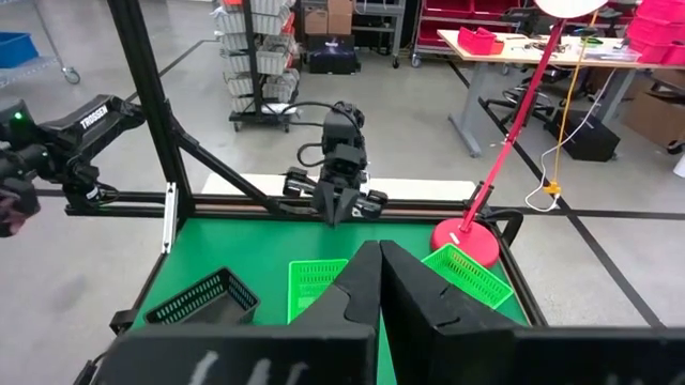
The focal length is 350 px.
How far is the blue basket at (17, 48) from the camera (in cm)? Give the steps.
Actual size ~ 28.0 cm
Edge pixels: (19, 33), (19, 64)
Apparent size = 64 - 33 = 31 px
Depth = focal length * actual size / apparent size = 350 * 28.0 / 31 = 316.1 cm
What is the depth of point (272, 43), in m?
2.79
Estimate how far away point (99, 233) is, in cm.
190.8
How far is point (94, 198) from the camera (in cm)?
80.6
